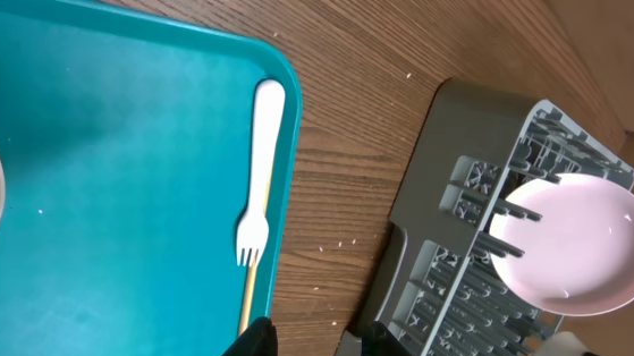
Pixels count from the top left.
[request] Move the end effector until it points at the teal tray near <106, 90> — how far in each direction, sideways and vertical in mm? Answer in JSON. Use signs: + is right and down.
[reply] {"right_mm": -128, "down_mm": -38}
[request] For the next grasp on the white fork near <252, 238>, shift left or shift right? Answer in JSON.
[reply] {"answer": "left"}
